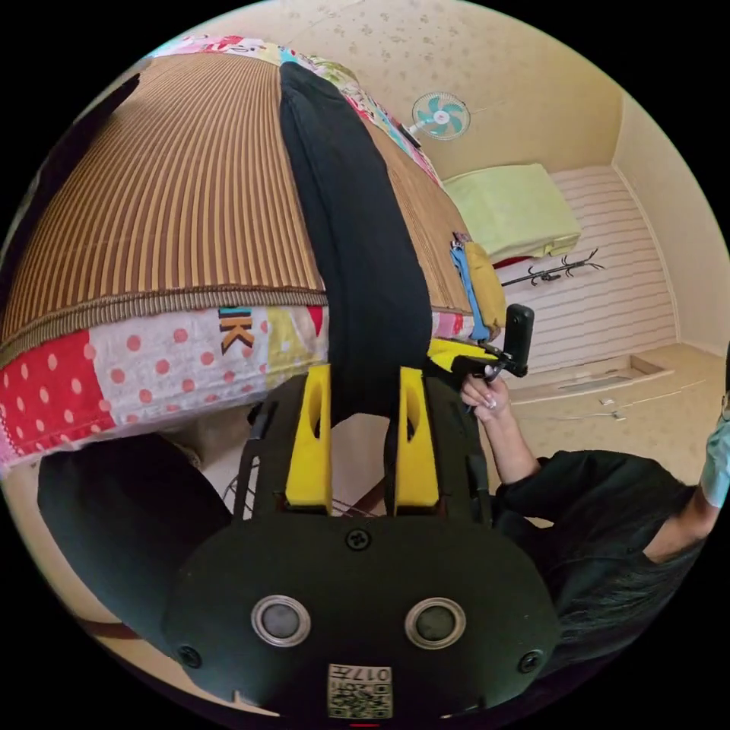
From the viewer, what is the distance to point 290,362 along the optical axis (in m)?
0.212

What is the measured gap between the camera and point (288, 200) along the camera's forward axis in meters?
0.194

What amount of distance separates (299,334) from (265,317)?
42 millimetres

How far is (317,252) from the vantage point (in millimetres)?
209

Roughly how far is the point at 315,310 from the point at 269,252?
2.98 inches

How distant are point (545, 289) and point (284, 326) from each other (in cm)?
266.3

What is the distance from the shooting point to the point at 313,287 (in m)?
0.207

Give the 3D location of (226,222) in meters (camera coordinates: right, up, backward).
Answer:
(-0.129, 0.136, -0.140)

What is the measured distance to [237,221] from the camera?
14.8 centimetres

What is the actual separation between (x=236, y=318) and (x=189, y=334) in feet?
0.134

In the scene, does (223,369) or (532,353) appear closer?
(223,369)

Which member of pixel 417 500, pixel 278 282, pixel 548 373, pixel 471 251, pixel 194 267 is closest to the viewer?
pixel 417 500

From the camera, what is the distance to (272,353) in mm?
193

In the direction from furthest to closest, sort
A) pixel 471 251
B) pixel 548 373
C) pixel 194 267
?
pixel 548 373
pixel 471 251
pixel 194 267

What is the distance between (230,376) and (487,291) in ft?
2.938

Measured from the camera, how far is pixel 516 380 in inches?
87.60

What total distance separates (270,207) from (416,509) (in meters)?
0.277

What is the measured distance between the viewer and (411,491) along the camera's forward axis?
0.210 feet

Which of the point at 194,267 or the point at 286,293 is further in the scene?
the point at 286,293

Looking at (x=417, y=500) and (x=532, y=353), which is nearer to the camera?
(x=417, y=500)

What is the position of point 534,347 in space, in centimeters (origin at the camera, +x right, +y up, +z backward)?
(189.1, 28.2, -201.6)

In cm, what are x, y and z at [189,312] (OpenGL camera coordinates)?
(-13.3, 4.4, -12.2)

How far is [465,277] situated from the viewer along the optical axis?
72.7cm
